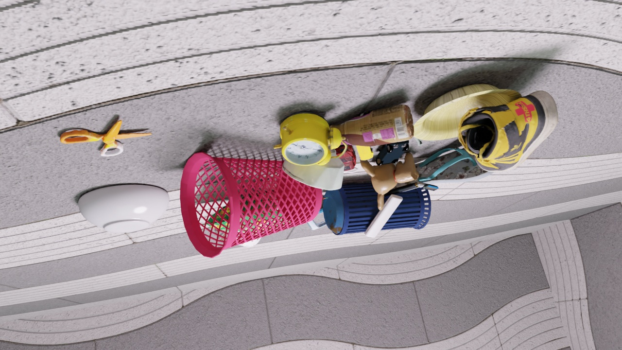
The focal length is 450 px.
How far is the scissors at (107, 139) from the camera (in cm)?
66.7
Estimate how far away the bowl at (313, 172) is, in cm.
81.7
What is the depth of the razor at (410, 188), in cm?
103.0
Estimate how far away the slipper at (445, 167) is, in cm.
101.7
